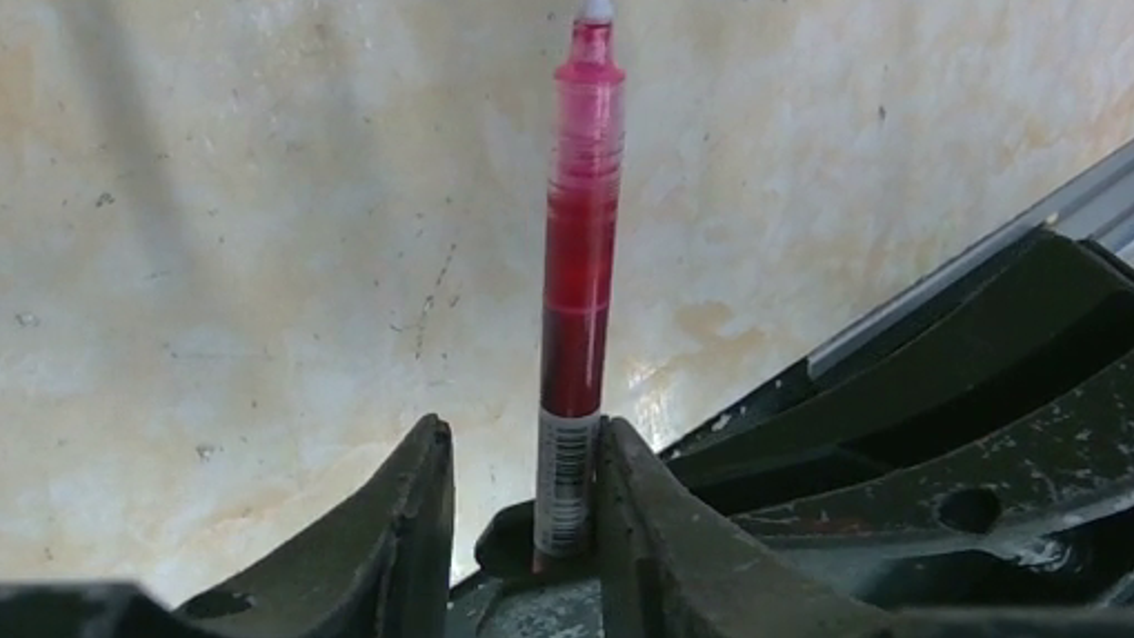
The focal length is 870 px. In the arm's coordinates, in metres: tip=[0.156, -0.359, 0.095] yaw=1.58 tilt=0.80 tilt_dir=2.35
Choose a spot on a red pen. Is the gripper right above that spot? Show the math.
Red pen: at (583, 198)
Spot straight below the gripper: (328, 313)
Gap right in the image ≈ -0.007 m (measured in the arm's xy plane; from this camera angle, the point appears right of the landing spot)
Gap up in the image ≈ 0.046 m
Image right, in the arm's axes = (cos(yaw), sin(yaw)) = (cos(1.58), sin(1.58)) = (-0.009, 1.000)
Image up, in the arm's axes = (-sin(yaw), cos(yaw)) = (-1.000, -0.009)
Move = gap right × image right + gap up × image up = -0.007 × (-0.009, 1.000) + 0.046 × (-1.000, -0.009) = (-0.046, -0.007) m
New position = tip + move = (0.156, -0.359) + (-0.046, -0.007) = (0.110, -0.366) m
Length of the move = √((-0.046)² + (-0.007)²) = 0.047 m
Lined up (within 0.02 m)? 0.047 ≥ 0.02, so no
